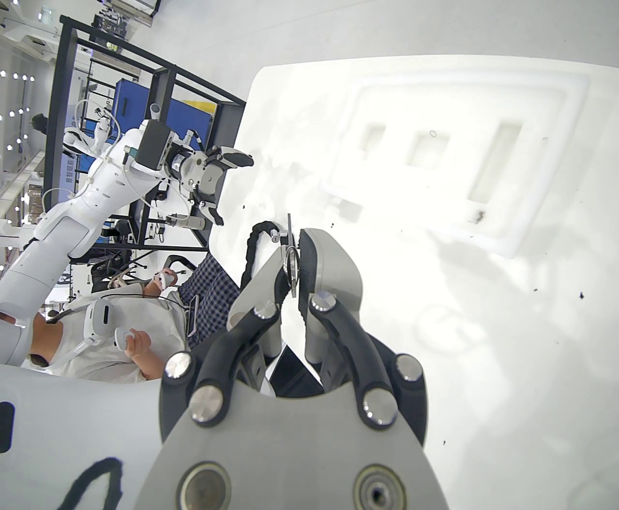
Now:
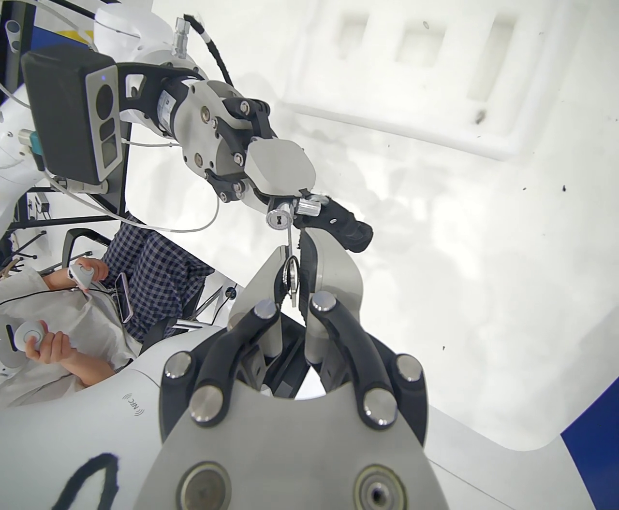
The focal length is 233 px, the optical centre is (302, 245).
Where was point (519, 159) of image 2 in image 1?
[527, 258]
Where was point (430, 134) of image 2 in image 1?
[430, 227]
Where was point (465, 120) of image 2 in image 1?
[463, 219]
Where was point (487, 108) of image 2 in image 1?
[486, 209]
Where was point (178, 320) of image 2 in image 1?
hidden
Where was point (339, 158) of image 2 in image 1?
[359, 235]
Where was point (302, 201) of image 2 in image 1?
hidden
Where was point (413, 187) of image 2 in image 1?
[420, 270]
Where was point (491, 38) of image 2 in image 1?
[493, 145]
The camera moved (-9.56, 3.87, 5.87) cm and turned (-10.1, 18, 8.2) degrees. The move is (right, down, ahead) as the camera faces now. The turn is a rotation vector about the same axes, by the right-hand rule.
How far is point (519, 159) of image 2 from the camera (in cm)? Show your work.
Same point in image 1: (527, 258)
Lens distortion: too large to triangulate
Depth ≈ 26.6 cm
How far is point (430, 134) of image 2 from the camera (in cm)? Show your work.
Same point in image 1: (430, 227)
Lens distortion: too large to triangulate
Depth ≈ 27.6 cm
